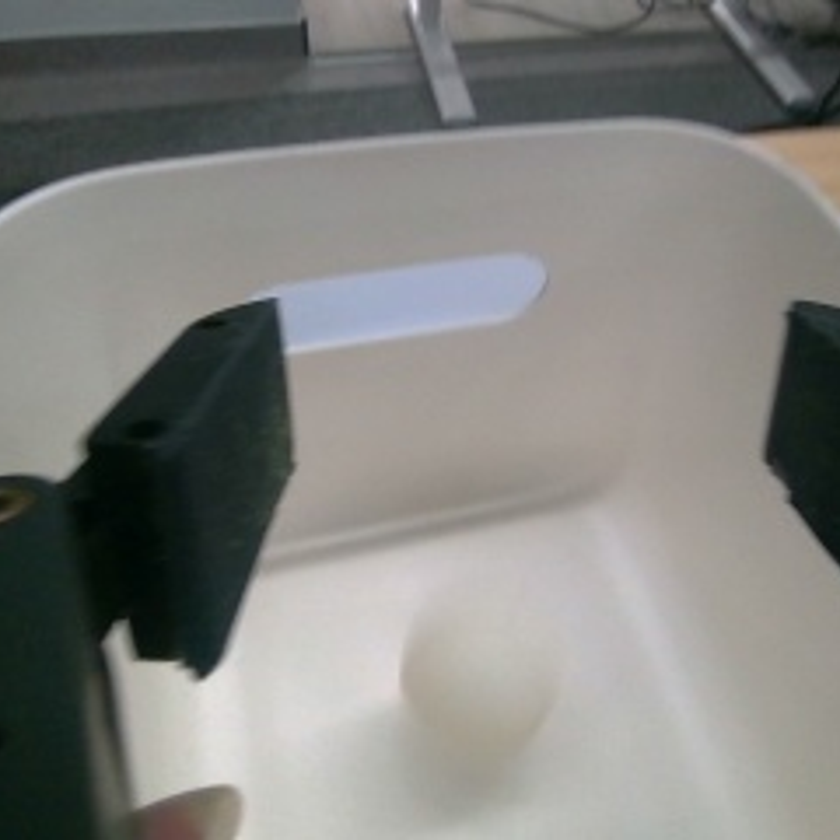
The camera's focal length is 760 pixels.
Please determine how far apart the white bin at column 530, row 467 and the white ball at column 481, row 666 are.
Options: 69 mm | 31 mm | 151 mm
69 mm
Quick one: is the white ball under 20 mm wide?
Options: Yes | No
No
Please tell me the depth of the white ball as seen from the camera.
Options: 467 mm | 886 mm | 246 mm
246 mm
